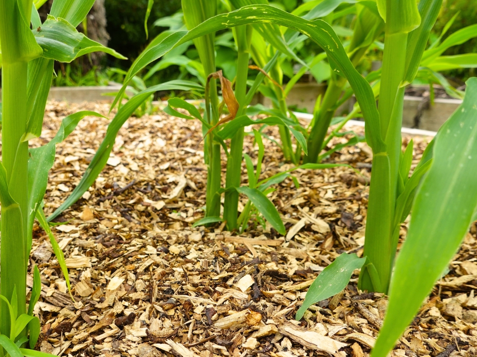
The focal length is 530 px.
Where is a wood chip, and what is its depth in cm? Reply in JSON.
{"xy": [311, 339], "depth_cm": 48.8}
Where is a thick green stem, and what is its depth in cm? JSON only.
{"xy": [17, 193], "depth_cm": 41.3}
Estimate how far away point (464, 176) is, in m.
0.315
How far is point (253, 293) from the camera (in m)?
0.554
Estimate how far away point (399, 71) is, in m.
0.468
